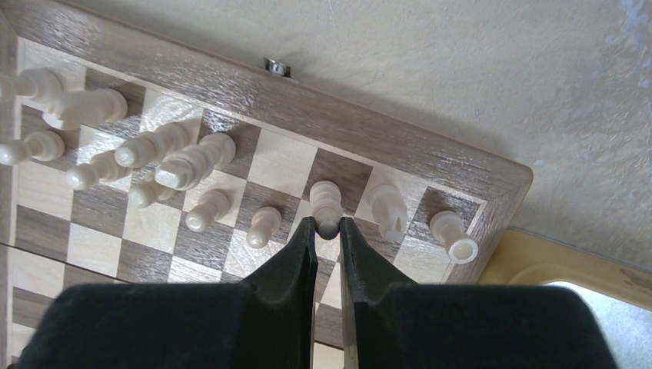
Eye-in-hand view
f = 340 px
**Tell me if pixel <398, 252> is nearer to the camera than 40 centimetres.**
Yes

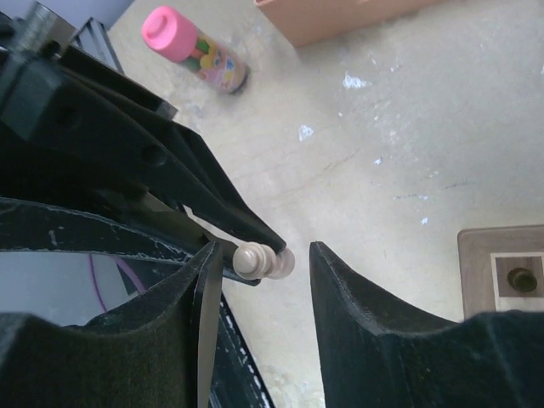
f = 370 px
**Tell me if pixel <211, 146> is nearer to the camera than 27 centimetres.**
No

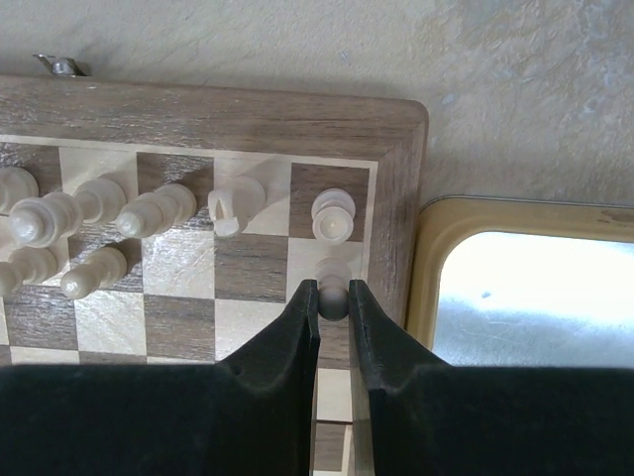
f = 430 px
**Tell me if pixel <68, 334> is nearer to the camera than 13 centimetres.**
No

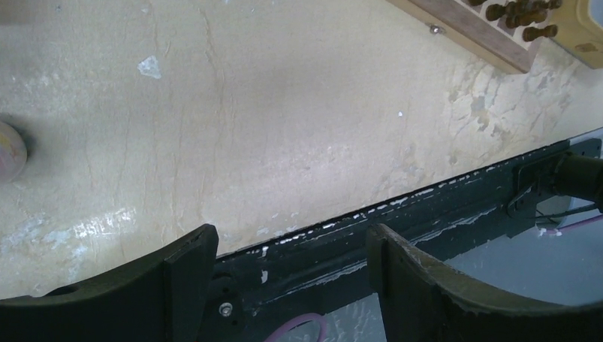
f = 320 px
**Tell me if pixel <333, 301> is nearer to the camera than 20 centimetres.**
No

